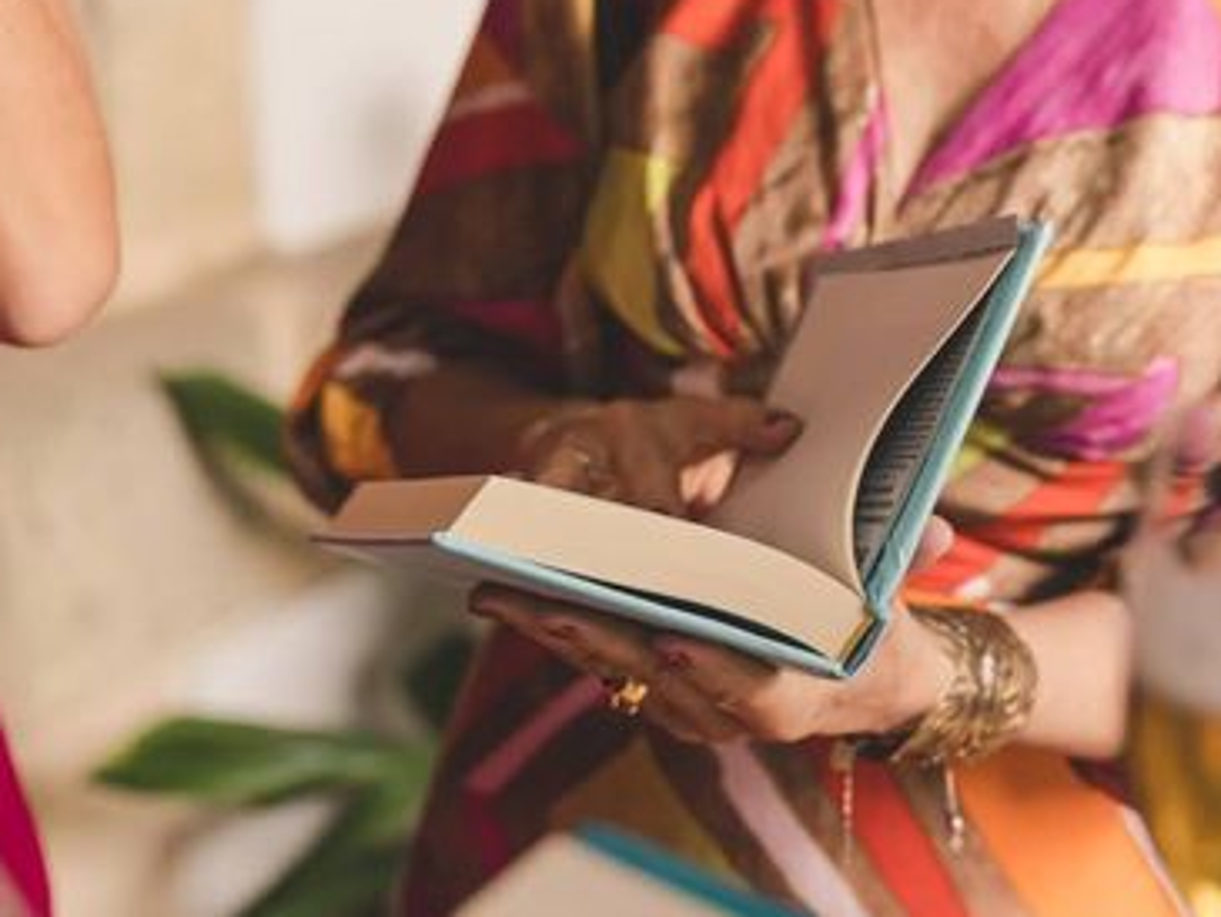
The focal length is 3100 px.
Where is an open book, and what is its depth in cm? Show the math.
Position in the image: (787, 507)
Opposite edges: (332, 547), (1042, 252)
Size in pixels = √((1042 − 332)² + (547 − 252)²) = 769 px
Actual size ≈ 20.7 cm
Distance = focal length × actual size / size in pixels = 3100 × 20.7 / 769 = 83.4 cm
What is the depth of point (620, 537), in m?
0.83
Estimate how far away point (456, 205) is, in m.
1.09
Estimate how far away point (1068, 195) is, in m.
0.98
